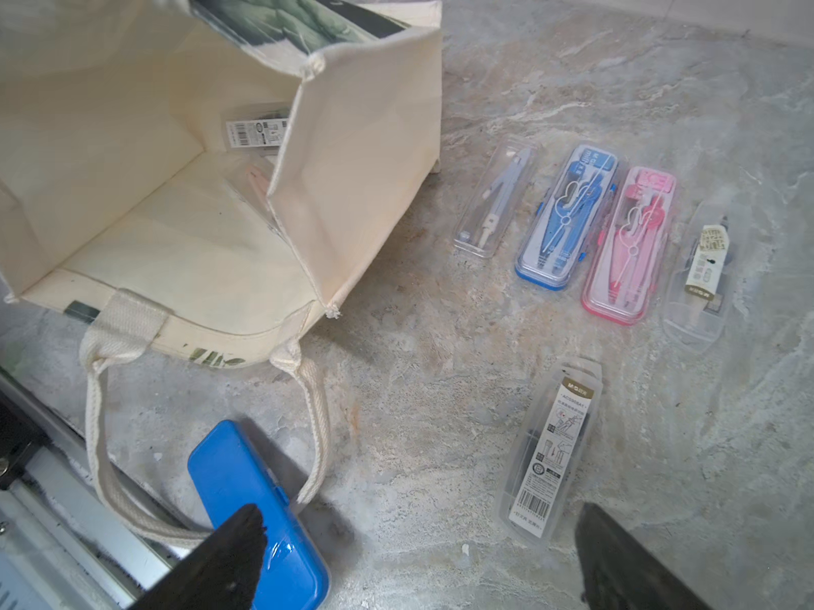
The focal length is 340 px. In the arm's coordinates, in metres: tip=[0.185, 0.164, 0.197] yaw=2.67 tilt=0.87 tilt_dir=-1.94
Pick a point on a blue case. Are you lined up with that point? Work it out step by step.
Blue case: at (234, 481)
Going straight down, the gripper lands at: (447, 488)
Gap right in the image ≈ -0.165 m
Gap up in the image ≈ 0.003 m
Image right, in the arm's axes = (cos(yaw), sin(yaw)) = (cos(2.67), sin(2.67)) = (-0.891, 0.454)
Image up, in the arm's axes = (-sin(yaw), cos(yaw)) = (-0.454, -0.891)
Move = gap right × image right + gap up × image up = -0.165 × (-0.891, 0.454) + 0.003 × (-0.454, -0.891) = (0.146, -0.078) m
Goal = tip + move = (0.185, 0.164) + (0.146, -0.078) = (0.331, 0.086) m
Distance to move = √(0.146² + (-0.078)²) = 0.166 m
Lined up (within 0.02 m)? 0.166 ≥ 0.02, so no
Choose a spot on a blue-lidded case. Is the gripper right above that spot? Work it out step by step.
Blue-lidded case: at (580, 195)
Going straight down, the gripper lands at: (447, 488)
Gap right in the image ≈ 0.135 m
Gap up in the image ≈ 0.239 m
Image right, in the arm's axes = (cos(yaw), sin(yaw)) = (cos(2.67), sin(2.67)) = (-0.891, 0.454)
Image up, in the arm's axes = (-sin(yaw), cos(yaw)) = (-0.454, -0.891)
Move = gap right × image right + gap up × image up = 0.135 × (-0.891, 0.454) + 0.239 × (-0.454, -0.891) = (-0.229, -0.152) m
Goal = tip + move = (0.185, 0.164) + (-0.229, -0.152) = (-0.044, 0.012) m
Distance to move = √((-0.229)² + (-0.152)²) = 0.275 m
Lined up (within 0.02 m)? 0.275 ≥ 0.02, so no
